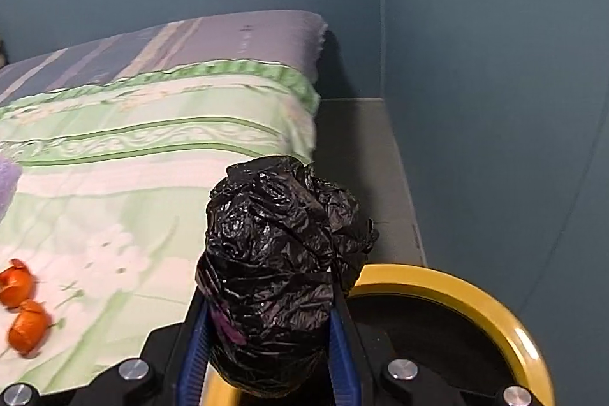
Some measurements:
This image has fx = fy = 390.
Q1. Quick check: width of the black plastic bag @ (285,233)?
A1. Around 38 mm

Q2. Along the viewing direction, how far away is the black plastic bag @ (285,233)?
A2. Around 107 mm

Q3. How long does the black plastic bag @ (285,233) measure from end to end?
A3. Around 68 mm

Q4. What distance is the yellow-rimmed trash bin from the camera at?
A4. Around 327 mm

